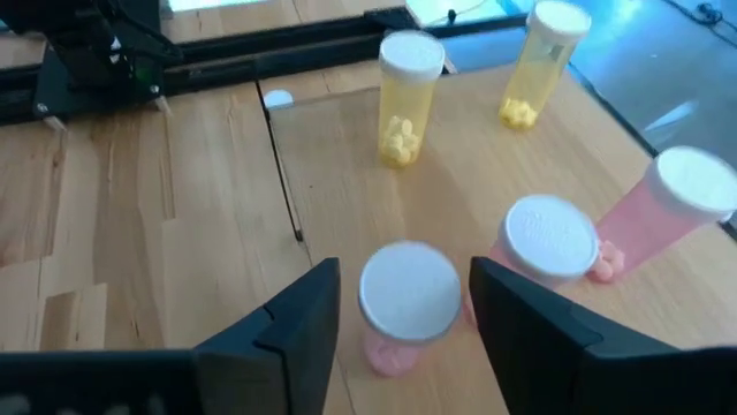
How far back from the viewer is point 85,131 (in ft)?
1.281

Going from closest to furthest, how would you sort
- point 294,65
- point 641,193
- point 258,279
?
point 641,193 → point 258,279 → point 294,65

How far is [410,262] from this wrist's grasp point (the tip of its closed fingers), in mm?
12

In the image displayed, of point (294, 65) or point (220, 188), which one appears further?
point (294, 65)

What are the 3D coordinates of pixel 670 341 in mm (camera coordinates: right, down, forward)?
(120, 55, 151)

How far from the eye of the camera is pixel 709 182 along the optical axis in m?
0.119

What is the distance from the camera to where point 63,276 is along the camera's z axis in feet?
0.993

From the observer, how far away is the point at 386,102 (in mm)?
170

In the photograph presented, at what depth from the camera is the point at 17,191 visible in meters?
0.345

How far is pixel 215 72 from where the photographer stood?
431 millimetres

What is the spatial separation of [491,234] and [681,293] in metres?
0.085

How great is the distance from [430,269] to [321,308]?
3.1 cm

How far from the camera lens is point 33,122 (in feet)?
1.290

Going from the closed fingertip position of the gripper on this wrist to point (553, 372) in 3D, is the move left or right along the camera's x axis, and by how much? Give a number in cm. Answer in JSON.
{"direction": "right", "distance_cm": 2.1}

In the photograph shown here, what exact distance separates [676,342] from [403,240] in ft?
0.390

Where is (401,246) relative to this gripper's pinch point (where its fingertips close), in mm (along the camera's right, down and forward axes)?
(-4, -8, -8)

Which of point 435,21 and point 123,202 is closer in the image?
point 123,202

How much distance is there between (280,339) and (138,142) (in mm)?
410

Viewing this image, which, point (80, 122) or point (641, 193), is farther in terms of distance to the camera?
point (80, 122)

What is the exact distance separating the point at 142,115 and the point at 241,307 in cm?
26.0

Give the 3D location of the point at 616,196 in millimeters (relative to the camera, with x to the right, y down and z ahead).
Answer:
(124, -6, 191)

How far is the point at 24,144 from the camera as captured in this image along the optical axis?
1.235 ft

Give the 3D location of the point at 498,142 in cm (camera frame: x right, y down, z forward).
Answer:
(6.8, -3.7, 20.8)

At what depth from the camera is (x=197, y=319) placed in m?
0.289

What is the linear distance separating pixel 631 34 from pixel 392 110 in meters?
2.584

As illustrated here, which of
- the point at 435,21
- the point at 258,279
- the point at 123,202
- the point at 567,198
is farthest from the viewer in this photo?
the point at 435,21

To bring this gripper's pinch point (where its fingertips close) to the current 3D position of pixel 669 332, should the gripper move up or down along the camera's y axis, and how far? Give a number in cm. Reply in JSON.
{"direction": "down", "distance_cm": 3.3}
